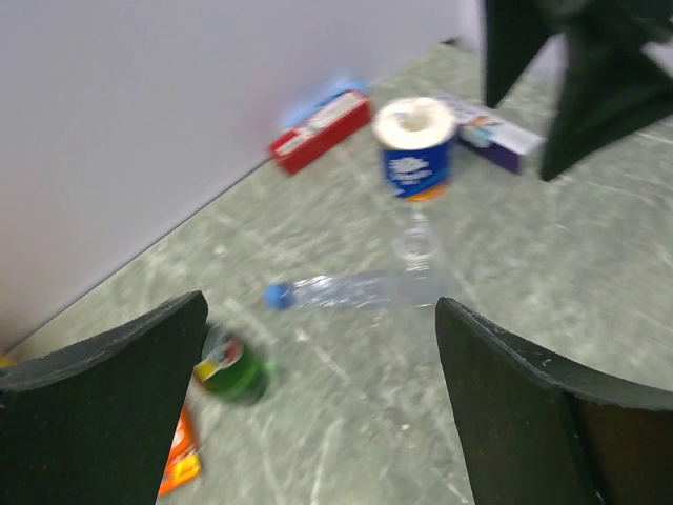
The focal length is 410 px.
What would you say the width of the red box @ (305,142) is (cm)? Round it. 6 centimetres
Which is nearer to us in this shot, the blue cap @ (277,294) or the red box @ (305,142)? The blue cap
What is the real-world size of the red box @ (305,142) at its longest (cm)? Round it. 19 centimetres
